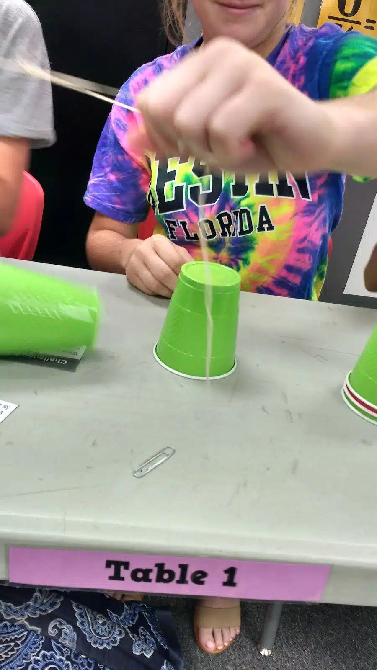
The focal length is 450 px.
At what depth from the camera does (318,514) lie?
1.06 ft

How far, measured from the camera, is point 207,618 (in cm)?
75

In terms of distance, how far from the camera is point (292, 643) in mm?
779

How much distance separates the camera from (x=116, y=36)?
133 cm

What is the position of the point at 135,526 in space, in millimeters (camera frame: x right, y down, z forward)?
(-35, 127, 295)

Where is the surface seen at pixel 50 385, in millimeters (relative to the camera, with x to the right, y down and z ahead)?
(-132, 48, 426)

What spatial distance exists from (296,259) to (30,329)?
479 mm

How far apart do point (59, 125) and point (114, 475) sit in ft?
4.59

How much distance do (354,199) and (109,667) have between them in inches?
61.9

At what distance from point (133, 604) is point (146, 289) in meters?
0.47

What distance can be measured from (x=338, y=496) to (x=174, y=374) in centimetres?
20

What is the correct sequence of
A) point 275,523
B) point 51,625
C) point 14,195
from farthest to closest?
point 14,195 > point 51,625 > point 275,523

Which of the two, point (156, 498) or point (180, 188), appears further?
point (180, 188)

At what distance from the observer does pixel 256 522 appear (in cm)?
31

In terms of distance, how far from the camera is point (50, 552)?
0.30 m

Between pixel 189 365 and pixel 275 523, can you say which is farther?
pixel 189 365

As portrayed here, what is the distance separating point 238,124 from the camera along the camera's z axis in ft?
1.02

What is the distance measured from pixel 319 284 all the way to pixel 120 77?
3.24 feet

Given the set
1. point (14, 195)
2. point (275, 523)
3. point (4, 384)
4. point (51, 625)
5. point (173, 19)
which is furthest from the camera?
point (173, 19)

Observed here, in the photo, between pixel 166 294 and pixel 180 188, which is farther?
pixel 180 188

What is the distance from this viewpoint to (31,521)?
0.95ft

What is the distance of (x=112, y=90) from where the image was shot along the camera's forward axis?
3.54 ft

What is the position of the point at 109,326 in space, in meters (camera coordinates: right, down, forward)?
(-0.10, -0.01, 0.54)
